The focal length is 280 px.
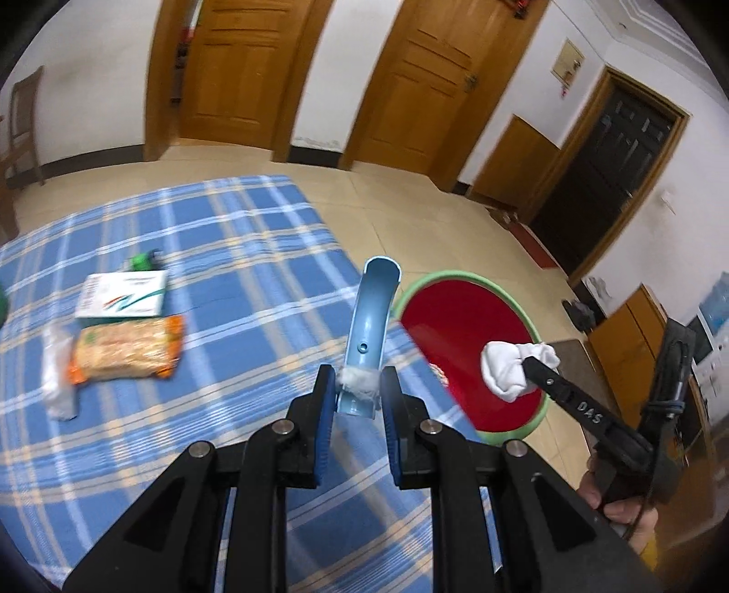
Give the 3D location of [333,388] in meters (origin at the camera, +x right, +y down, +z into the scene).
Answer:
(-0.011, 0.034, 0.108)

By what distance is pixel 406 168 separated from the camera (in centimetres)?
212.7

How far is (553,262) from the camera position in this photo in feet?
6.966

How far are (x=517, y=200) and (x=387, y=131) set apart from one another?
1.473m

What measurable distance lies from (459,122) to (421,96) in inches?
15.89

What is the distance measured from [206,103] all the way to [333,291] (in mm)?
2025

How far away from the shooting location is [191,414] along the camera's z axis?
6.21 inches

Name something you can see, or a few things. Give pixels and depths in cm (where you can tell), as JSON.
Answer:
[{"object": "glove", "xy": [510, 365], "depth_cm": 20.8}, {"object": "orange cracker packet", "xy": [122, 351], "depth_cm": 14.3}, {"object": "blue plaid tablecloth", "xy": [236, 256], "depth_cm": 26.0}, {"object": "clear plastic bag", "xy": [56, 379]}]

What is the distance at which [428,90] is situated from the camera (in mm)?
1585

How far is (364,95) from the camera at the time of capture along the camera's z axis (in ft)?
4.490

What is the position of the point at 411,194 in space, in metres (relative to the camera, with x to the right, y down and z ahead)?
(0.353, -0.761, 1.860)

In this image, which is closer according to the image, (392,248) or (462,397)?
(462,397)

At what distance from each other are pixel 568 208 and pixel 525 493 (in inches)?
114.65

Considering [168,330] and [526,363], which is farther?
[526,363]

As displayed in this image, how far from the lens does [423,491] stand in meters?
0.170

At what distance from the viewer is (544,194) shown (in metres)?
2.198

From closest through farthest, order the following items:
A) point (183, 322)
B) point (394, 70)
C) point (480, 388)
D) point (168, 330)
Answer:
point (168, 330) → point (183, 322) → point (480, 388) → point (394, 70)

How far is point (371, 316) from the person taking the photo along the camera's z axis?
136mm
